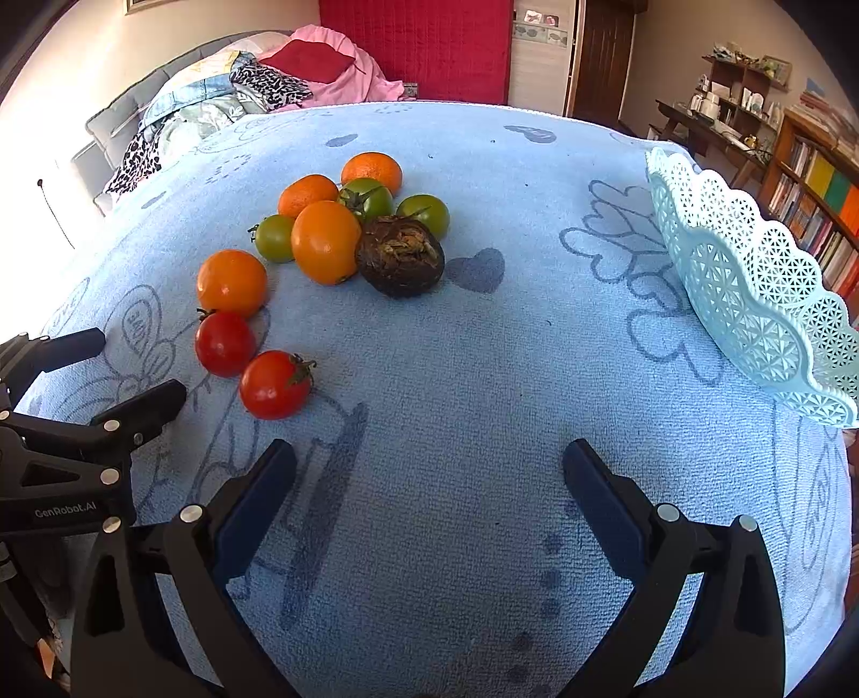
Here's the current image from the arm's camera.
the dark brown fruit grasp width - 0.039m
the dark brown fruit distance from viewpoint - 0.136m
